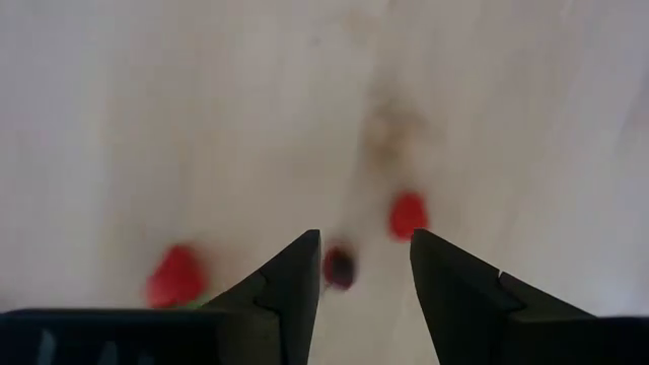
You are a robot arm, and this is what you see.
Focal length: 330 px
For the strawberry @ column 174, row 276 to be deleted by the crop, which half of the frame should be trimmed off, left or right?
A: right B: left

B

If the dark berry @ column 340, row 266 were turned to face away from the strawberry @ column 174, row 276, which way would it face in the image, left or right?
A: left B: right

B

